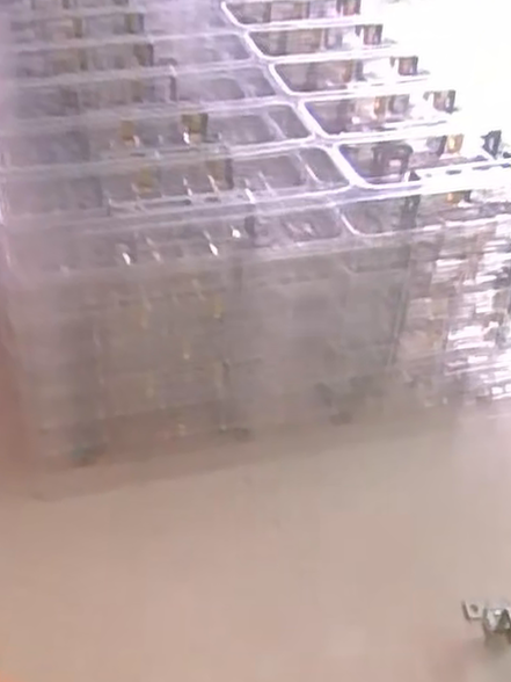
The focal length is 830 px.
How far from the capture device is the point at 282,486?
0.462 m

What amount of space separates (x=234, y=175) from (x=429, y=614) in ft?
0.819

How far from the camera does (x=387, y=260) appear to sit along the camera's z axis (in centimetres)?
41.7

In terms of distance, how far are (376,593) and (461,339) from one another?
166 millimetres

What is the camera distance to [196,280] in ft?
1.307

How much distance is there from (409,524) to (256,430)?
102 mm

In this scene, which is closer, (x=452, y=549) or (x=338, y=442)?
(x=452, y=549)

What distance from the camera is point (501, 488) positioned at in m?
0.482

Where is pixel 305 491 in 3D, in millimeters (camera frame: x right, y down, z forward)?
(28, 84, 461)

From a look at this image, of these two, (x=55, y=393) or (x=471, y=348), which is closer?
(x=55, y=393)

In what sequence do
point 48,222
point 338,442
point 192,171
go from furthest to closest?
point 338,442 > point 192,171 > point 48,222

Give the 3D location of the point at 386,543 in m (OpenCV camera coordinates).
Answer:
(0.069, 0.108, 0.438)

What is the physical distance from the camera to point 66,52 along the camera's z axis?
53.6cm

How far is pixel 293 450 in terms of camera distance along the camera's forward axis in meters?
0.486

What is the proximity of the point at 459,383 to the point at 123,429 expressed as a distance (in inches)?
8.14

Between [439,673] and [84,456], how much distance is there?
221 millimetres

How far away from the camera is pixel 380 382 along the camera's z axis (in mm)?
491

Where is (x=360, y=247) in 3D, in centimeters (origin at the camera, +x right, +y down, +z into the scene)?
(5.0, -4.4, 40.6)

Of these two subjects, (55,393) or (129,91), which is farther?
(129,91)

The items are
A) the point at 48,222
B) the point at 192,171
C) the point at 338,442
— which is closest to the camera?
the point at 48,222

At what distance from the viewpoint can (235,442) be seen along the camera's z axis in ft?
1.582

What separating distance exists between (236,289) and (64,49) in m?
0.232

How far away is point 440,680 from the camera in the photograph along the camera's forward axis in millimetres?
379
